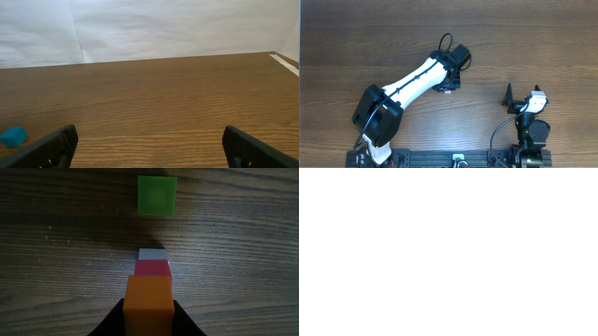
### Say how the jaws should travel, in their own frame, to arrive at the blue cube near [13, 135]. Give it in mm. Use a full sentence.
In the tool frame, the blue cube near [13, 135] is offset from the fingertips by 262 millimeters to the left, 149 millimeters down and 132 millimeters forward.

